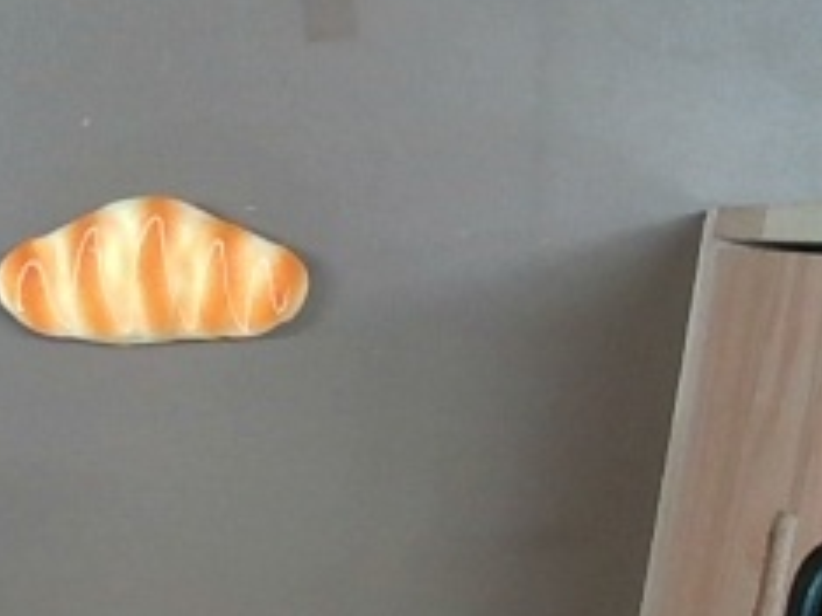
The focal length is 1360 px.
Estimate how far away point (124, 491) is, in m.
0.636
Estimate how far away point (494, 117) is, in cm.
60.3
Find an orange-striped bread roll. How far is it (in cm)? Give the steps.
Location: (148, 271)
Opposite edges: (152, 197), (152, 341)
Apparent span = 341 - 197 = 144 px
Physical span ≈ 6.1 cm
Distance = focal length × physical span / apparent span = 1360 × 6.1 / 144 = 57.6 cm
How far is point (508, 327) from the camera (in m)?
0.621
